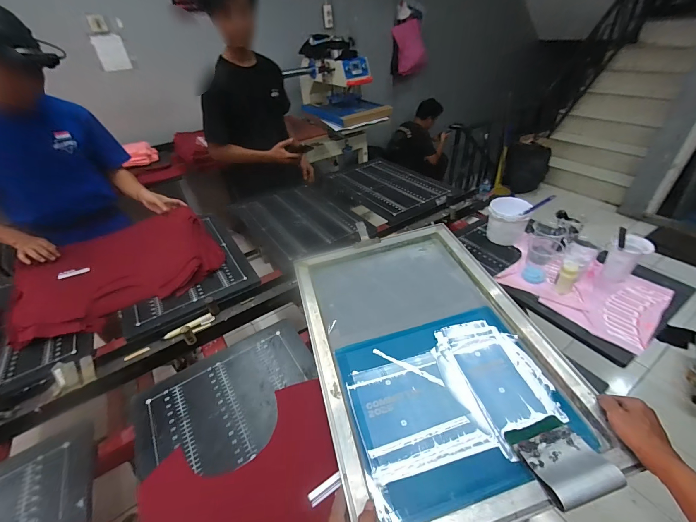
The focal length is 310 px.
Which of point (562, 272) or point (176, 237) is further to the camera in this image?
point (176, 237)

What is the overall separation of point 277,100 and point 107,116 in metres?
1.195

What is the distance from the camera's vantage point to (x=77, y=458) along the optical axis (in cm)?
59.1

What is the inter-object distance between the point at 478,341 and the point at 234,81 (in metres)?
1.293

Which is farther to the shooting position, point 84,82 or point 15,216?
point 84,82

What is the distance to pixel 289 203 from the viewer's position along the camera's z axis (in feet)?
4.641

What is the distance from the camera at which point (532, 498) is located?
444 millimetres

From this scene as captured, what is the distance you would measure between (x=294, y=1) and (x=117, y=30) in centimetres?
109.5

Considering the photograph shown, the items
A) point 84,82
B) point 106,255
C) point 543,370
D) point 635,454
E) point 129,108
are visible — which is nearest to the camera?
point 635,454

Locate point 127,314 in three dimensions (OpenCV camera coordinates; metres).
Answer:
(-0.641, 0.156, 0.897)

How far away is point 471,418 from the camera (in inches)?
21.69

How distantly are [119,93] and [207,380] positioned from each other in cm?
198.4

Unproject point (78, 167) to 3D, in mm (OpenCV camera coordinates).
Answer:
(-965, -333, 1104)

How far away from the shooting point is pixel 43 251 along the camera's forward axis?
999 millimetres

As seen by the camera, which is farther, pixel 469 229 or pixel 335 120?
pixel 335 120

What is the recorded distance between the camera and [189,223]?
111.5 cm

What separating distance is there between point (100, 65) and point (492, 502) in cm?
247.8

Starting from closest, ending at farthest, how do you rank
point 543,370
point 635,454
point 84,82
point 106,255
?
point 635,454
point 543,370
point 106,255
point 84,82

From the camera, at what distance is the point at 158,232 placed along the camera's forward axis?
3.552 ft

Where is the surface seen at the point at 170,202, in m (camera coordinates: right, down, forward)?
(-0.685, -0.226, 1.190)

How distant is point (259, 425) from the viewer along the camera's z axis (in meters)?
0.641

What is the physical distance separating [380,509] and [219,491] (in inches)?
11.56

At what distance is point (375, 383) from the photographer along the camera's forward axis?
2.036 ft
